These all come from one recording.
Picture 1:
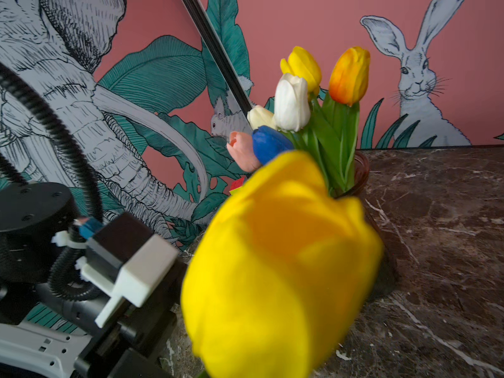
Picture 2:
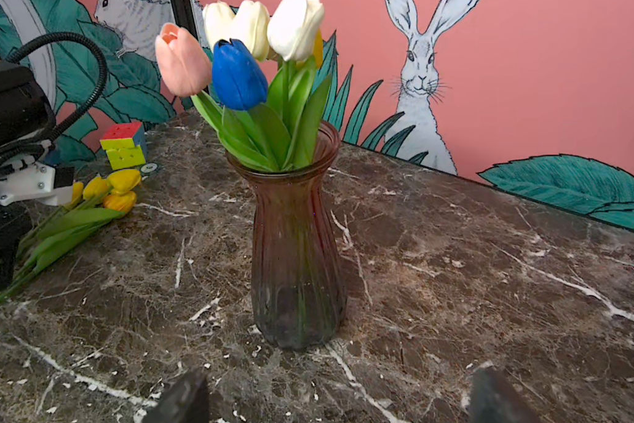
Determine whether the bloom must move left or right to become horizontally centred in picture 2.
Right.
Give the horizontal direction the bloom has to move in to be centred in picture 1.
Left.
